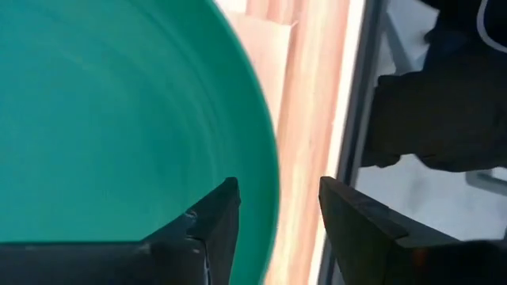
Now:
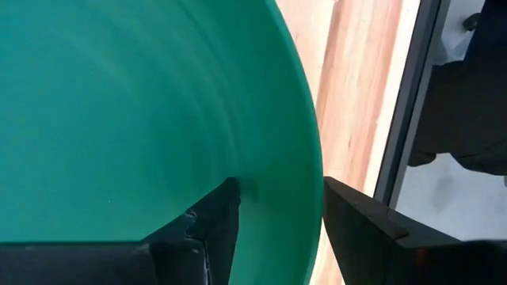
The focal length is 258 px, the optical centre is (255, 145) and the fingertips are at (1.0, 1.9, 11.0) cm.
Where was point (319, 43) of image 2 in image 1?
[280, 59]
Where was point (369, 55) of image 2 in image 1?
[322, 68]
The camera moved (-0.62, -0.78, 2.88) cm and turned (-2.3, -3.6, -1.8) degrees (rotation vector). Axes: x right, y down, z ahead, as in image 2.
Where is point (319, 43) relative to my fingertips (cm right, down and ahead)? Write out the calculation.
Same point in image 1: (280, 59)
Lens distortion: small
With the camera's turn undone = (280, 59) rotated by (2.3, 3.6, 1.8) degrees = (300, 48)
Parallax in x = 300 - 319 = -19 px
Pixels from centre = 300 - 255 = 45 px
Depth = (focal length * move right - pixels from centre * move ahead) / parallax = (258 * (-0.62) - 45 * 2.88) / (-19) = (-159.96 - 129.6) / (-19) = -289.56 / (-19) = 15.2 cm
Right of the camera = (x - centre x) * depth / focal length = (319 - 255) * 15.2 / 258 = 3.8 cm
Down from the camera = (y - centre y) * depth / focal length = (43 - 145) * 15.2 / 258 = -6.0 cm
Offset = (right, down, depth) - fingertips = (3.8, -6.0, 15.2) - (1.0, 1.9, 11.0) = (2.8, -7.9, 4.2) cm
Between the fingers? no
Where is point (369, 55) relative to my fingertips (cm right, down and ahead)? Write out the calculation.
Same point in image 1: (322, 68)
Lens distortion: small
With the camera's turn undone = (322, 68) rotated by (2.3, 3.6, 1.8) degrees = (343, 57)
Parallax in x = 343 - 369 = -26 px
Pixels from centre = 343 - 255 = 88 px
Depth = (focal length * move right - pixels from centre * move ahead) / parallax = (258 * (-0.62) - 88 * 2.88) / (-26) = (-159.96 - 253.44) / (-26) = -413.4 / (-26) = 15.9 cm
Right of the camera = (x - centre x) * depth / focal length = (369 - 255) * 15.9 / 258 = 7.0 cm
Down from the camera = (y - centre y) * depth / focal length = (55 - 145) * 15.9 / 258 = -5.5 cm
Offset = (right, down, depth) - fingertips = (7.0, -5.5, 15.9) - (1.0, 1.9, 11.0) = (6.0, -7.4, 4.9) cm
Between the fingers? no
